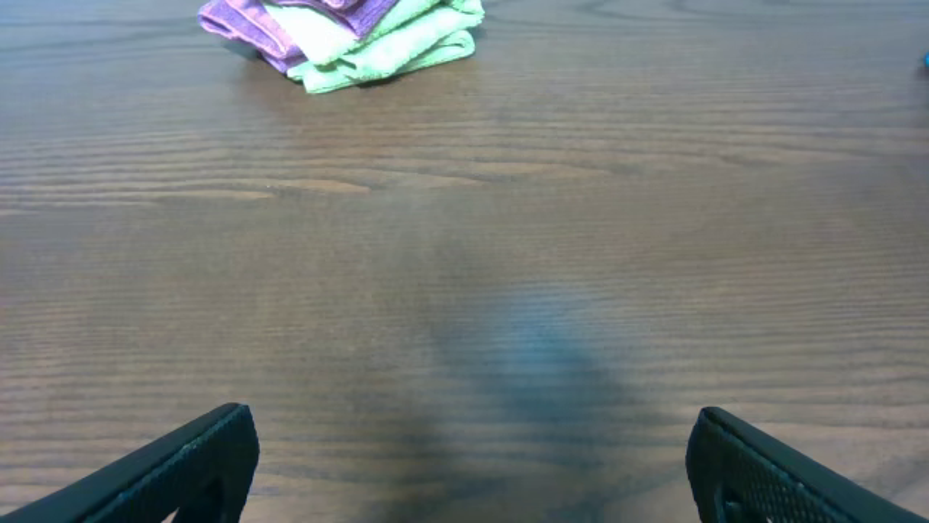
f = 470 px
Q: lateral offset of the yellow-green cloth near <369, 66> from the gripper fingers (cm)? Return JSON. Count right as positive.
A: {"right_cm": -7.8}
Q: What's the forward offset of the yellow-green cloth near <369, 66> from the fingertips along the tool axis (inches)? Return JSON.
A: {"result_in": 13.1}
